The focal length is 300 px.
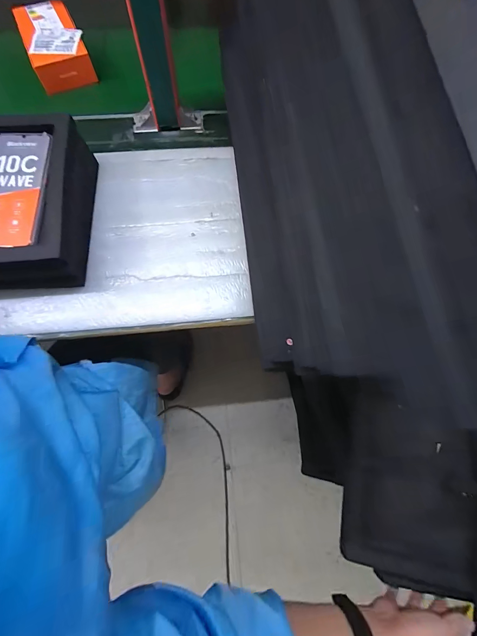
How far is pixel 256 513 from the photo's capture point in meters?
1.064

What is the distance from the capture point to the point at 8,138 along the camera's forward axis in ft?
1.252

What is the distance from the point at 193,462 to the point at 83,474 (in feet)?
2.577

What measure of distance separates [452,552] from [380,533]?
9.9cm

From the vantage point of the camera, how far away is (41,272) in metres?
0.380

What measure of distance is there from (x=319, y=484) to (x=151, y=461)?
2.287 feet

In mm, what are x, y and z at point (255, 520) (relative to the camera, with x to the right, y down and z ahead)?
(49, 604, 1054)

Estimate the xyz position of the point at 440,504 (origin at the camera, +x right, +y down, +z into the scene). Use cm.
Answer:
(31.5, 28.1, 53.9)

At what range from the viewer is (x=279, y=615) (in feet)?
1.264

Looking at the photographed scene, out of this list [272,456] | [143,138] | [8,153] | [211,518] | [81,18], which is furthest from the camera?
[272,456]

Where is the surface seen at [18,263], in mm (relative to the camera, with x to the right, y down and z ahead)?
(-267, -70, 351)

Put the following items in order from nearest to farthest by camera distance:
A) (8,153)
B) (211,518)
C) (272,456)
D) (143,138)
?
1. (8,153)
2. (143,138)
3. (211,518)
4. (272,456)

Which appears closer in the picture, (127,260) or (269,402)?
(127,260)

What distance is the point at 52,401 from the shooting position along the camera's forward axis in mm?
361

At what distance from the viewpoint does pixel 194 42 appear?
530mm

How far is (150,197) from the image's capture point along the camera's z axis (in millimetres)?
472

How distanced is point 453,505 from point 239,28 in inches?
30.16

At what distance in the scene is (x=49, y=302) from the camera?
440 millimetres

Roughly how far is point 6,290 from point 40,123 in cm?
24.6

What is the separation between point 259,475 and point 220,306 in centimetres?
82.3

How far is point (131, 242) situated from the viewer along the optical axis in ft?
1.517

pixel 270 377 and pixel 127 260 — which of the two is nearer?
pixel 127 260

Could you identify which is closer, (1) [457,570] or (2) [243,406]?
(1) [457,570]
